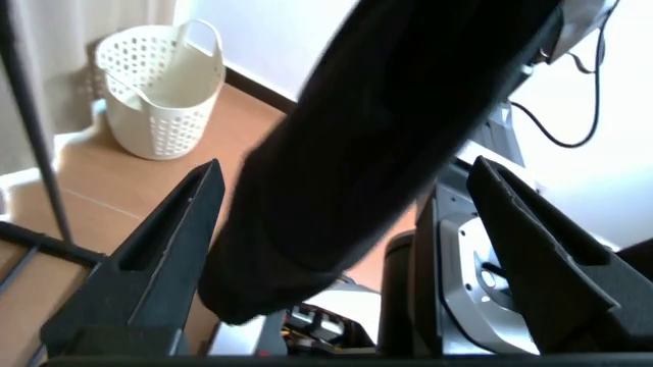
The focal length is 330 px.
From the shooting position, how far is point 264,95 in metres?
1.562

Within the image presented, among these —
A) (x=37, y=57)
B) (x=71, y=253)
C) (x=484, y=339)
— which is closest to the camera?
(x=484, y=339)

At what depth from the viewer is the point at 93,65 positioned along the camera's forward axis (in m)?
0.998

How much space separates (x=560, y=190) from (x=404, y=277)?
177.0cm

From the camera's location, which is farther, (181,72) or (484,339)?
(181,72)

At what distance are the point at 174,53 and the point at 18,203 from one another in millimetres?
675

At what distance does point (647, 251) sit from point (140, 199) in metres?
1.214

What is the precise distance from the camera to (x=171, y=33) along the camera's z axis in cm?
115.4

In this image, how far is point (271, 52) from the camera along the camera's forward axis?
1395 mm

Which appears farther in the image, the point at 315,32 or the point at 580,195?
the point at 580,195

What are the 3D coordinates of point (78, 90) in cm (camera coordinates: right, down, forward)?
(-72.6, -27.9, 97.0)

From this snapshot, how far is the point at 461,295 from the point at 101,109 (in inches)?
52.17

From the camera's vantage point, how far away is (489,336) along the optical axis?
304 mm

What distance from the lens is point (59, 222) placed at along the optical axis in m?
0.763

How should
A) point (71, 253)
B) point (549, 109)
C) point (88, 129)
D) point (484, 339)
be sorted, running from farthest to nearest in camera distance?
point (549, 109) → point (88, 129) → point (71, 253) → point (484, 339)

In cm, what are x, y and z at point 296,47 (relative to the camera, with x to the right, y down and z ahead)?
(-11.1, -56.7, 136.5)

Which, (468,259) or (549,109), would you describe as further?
(549,109)

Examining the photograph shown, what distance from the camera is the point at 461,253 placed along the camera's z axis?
0.339 m

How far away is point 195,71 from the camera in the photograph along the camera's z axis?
1201 mm

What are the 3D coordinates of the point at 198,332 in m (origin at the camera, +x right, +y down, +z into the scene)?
(-0.357, 0.426, 0.940)

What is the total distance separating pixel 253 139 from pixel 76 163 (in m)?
0.645

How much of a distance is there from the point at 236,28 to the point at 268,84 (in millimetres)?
273

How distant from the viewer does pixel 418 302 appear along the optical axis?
0.337 m
